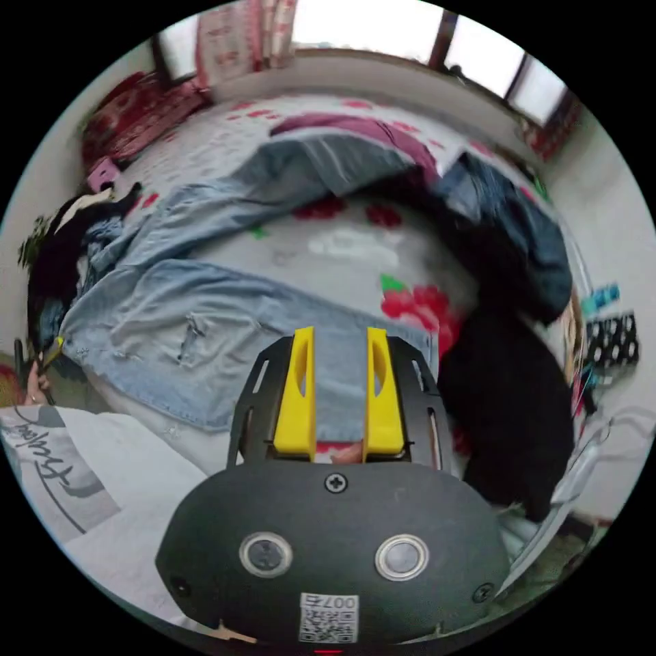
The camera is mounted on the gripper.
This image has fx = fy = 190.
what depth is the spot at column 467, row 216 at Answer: About 20.7 cm.
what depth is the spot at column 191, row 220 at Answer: About 32.6 cm.
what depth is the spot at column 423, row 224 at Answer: About 33.2 cm.
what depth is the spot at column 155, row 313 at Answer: About 27.7 cm.
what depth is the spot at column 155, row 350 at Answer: About 26.2 cm.
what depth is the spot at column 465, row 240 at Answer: About 24.4 cm.
